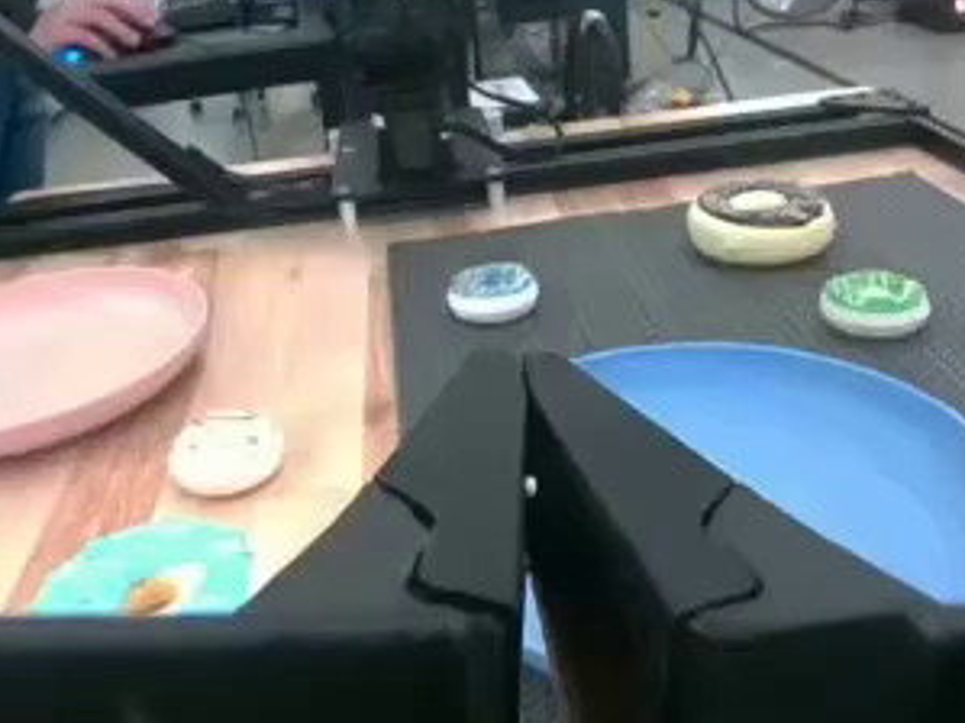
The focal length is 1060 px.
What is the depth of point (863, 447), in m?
0.396
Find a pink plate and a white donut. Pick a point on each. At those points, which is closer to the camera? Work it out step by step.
Pink plate: pixel (20, 363), depth ≈ 57.5 cm
White donut: pixel (224, 450), depth ≈ 45.0 cm
Depths: 45.0 < 57.5
Closer: white donut
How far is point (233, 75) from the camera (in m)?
1.130
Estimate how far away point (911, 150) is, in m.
0.760
